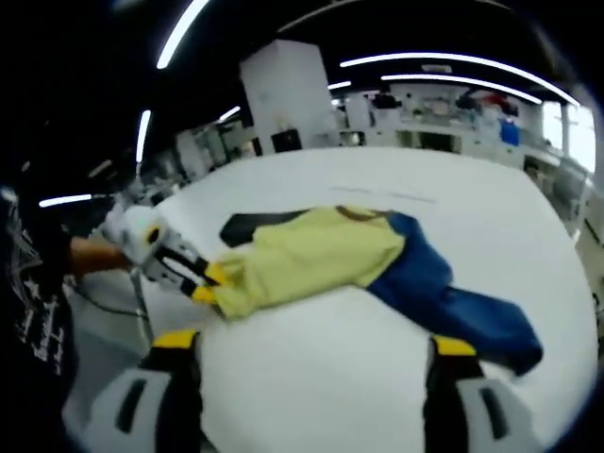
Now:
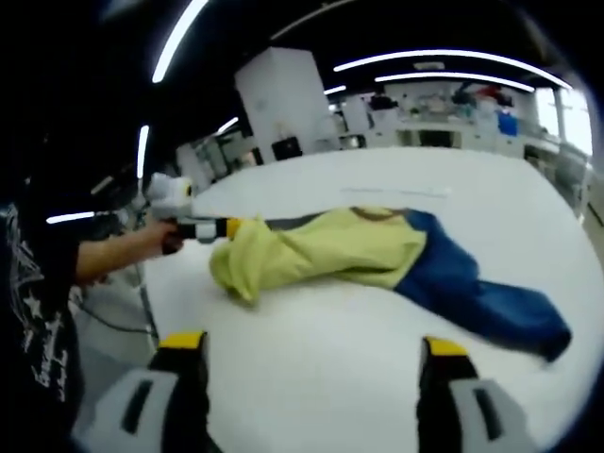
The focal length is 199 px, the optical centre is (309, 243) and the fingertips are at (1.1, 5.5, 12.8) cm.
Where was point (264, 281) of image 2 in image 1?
[251, 276]
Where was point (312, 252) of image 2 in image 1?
[296, 249]
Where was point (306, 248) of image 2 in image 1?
[290, 245]
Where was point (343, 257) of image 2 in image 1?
[324, 255]
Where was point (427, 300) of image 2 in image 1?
[398, 303]
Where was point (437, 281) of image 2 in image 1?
[409, 285]
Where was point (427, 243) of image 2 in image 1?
[404, 247]
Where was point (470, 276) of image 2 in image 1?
[442, 283]
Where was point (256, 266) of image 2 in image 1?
[243, 261]
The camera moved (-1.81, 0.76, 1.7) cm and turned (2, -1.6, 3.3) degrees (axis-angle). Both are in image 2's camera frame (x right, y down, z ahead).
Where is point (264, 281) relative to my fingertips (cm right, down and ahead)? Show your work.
Same point in image 1: (251, 276)
Lens distortion: small
Without the rotation = (251, 276) rotated by (-2, 1.6, -3.3) degrees = (259, 286)
Shift in x = 259 - 264 = -5 px, too small to triangulate
Depth ~ 28.4 cm
Right of the camera ~ -6.7 cm
Down from the camera ~ 5.6 cm
Offset = (right, down, depth) - fingertips = (-6.7, 5.6, 28.4) - (1.1, 5.5, 12.8) = (-7.8, 0.1, 15.6) cm
Between the fingers? no
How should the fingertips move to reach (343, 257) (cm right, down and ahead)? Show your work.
Same point in image 1: (324, 255)
Lens distortion: too large to triangulate
Depth ~ 26.8 cm
Right of the camera = (x - centre x) * depth / focal length = (343 - 309) * 26.8 / 199 = 4.6 cm
Down from the camera = (y - centre y) * depth / focal length = (257 - 243) * 26.8 / 199 = 1.9 cm
Offset = (right, down, depth) - fingertips = (4.6, 1.9, 26.8) - (1.1, 5.5, 12.8) = (3.5, -3.6, 14.0) cm
Between the fingers? no
